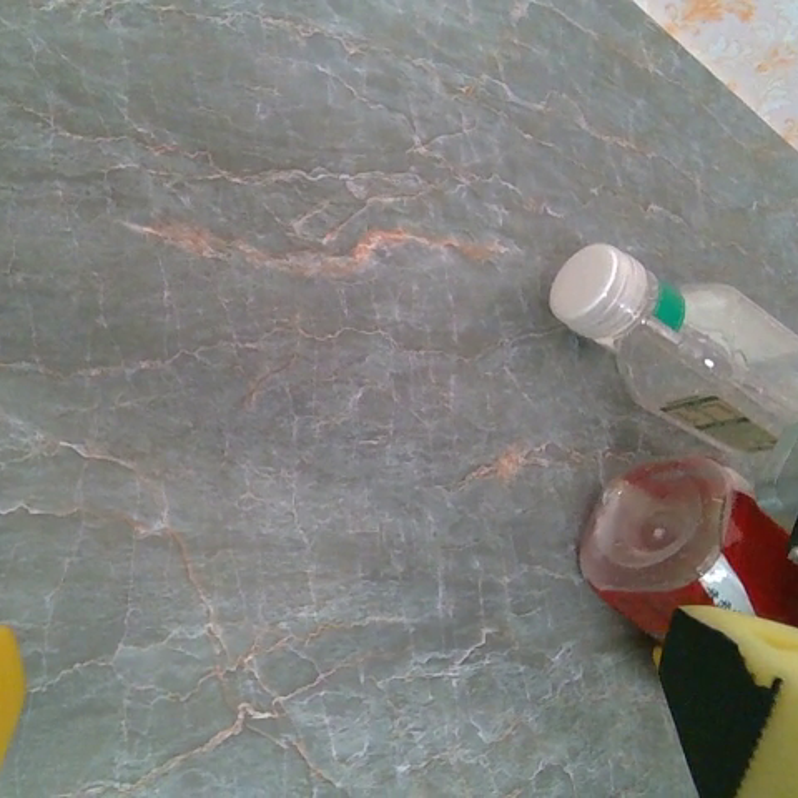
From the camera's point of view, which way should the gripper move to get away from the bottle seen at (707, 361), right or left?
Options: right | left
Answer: left
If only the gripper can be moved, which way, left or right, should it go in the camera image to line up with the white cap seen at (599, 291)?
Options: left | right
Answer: right
